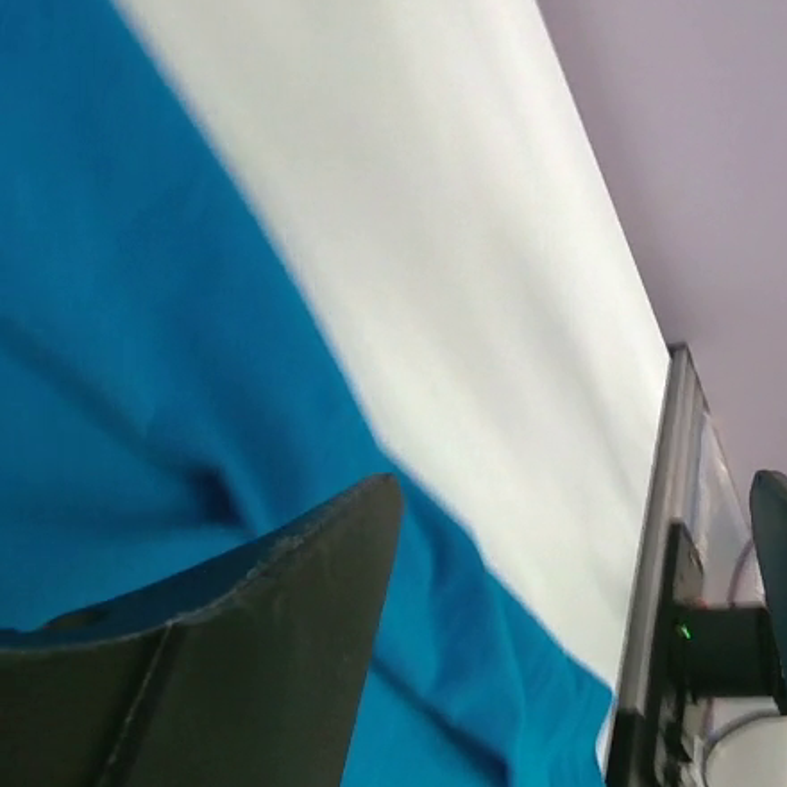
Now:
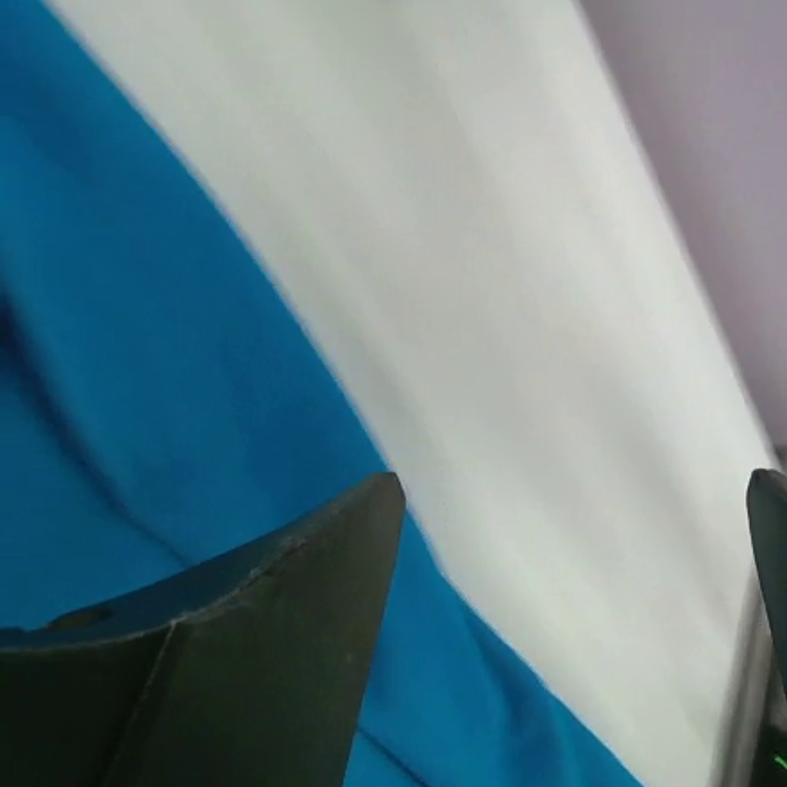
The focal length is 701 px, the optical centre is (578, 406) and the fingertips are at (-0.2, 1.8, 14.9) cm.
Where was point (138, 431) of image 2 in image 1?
out of view
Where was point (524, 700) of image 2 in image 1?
[449, 550]
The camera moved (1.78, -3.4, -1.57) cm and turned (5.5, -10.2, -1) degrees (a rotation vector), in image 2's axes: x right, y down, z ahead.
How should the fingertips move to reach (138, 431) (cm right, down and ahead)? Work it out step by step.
In image 1: out of view, so can't triangulate
Depth by eye ≈ 16.9 cm
Right of the camera = (x - centre x) × depth / focal length = (138 - 578) × 16.9 / 701 = -10.6 cm
Down from the camera = (y - centre y) × depth / focal length = (431 - 406) × 16.9 / 701 = 0.6 cm
From the fingertips = (right, down, depth) - fingertips = (-10.6, 0.6, 16.9) - (-0.2, 1.8, 14.9) = (-10.4, -1.2, 2.0) cm
Would closing now pinch that exact spot? no
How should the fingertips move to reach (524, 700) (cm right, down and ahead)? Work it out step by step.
In image 1: (449, 550)
Lens distortion: small
With the camera's turn undone = (449, 550) rotated by (-5.5, 10.2, 1) degrees = (571, 618)
Disparity in y = 618 - 700 = -82 px
Pixels from centre = 618 - 406 = 212 px
Depth = (focal length × move down - pixels from centre × move ahead) / disparity = (701 × (-3.4) - 212 × (-1.57)) / (-82) = (-2383.4 - (-332.84)) / (-82) = -2050.56 / (-82) = 25.0 cm
Right of the camera = (x - centre x) × depth / focal length = (524 - 578) × 25.0 / 701 = -1.9 cm
Down from the camera = (y - centre y) × depth / focal length = (700 - 406) × 25.0 / 701 = 10.5 cm
From the fingertips = (right, down, depth) - fingertips = (-1.9, 10.5, 25.0) - (-0.2, 1.8, 14.9) = (-1.7, 8.7, 10.1) cm
Would closing now pinch that exact spot? no
